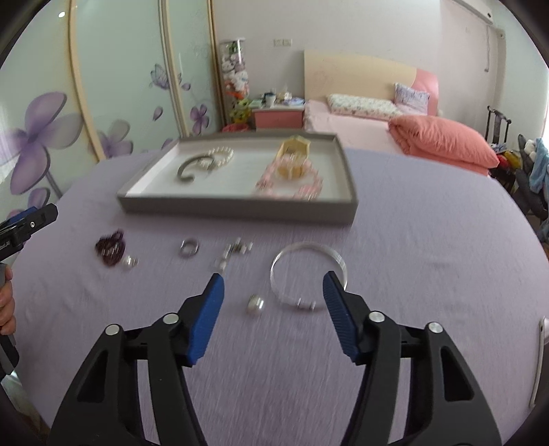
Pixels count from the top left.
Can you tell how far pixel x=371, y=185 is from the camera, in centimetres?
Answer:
28.9
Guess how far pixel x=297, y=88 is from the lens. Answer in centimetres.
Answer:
182.4
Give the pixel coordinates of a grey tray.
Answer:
x=236, y=206
